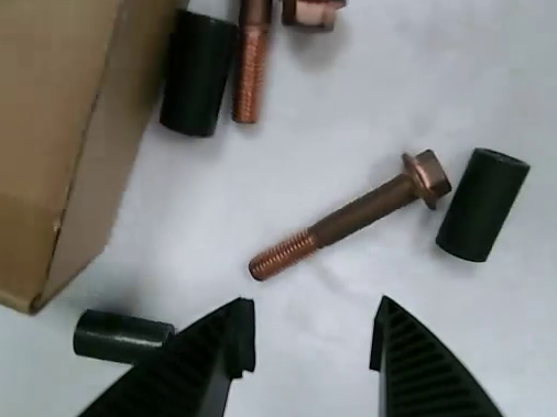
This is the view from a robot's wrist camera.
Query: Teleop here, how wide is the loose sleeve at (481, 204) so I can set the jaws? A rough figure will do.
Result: It measures about 18 millimeters.
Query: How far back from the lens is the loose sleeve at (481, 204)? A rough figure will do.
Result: Close to 166 millimeters.
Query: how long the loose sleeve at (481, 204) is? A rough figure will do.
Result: About 37 millimeters.
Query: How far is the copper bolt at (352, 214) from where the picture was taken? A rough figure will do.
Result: I'd say 177 millimeters.
